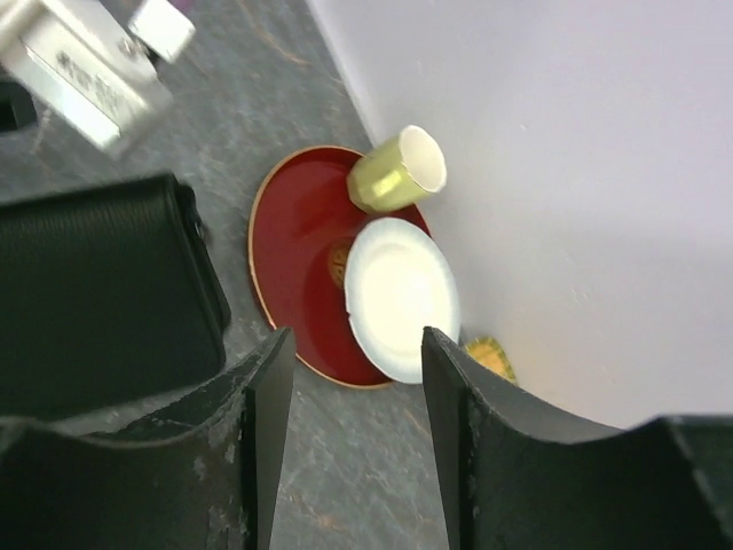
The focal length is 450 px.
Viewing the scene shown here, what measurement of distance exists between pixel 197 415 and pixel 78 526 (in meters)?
0.038

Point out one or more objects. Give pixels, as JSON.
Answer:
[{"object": "case", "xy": [103, 298]}]

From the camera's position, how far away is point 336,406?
50.9 cm

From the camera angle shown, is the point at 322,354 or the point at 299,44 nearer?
the point at 322,354

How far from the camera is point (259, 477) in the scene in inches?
3.80

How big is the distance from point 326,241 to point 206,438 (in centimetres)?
48.9

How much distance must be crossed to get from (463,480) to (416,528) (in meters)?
0.529

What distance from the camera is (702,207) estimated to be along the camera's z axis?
0.466 m

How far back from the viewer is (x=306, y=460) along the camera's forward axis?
18.48 inches

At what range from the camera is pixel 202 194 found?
0.460 meters

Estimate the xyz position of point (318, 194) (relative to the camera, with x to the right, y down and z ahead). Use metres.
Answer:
(-0.056, -0.102, 0.557)

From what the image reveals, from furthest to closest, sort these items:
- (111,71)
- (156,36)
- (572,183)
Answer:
(572,183) > (156,36) > (111,71)

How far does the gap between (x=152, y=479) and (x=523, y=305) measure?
0.647m

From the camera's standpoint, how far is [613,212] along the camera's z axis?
0.522 meters

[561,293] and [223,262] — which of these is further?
[561,293]

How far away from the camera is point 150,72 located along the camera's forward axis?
0.490 feet

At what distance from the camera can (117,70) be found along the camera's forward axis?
14.1cm

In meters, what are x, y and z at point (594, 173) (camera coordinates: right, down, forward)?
(0.269, -0.120, 0.519)
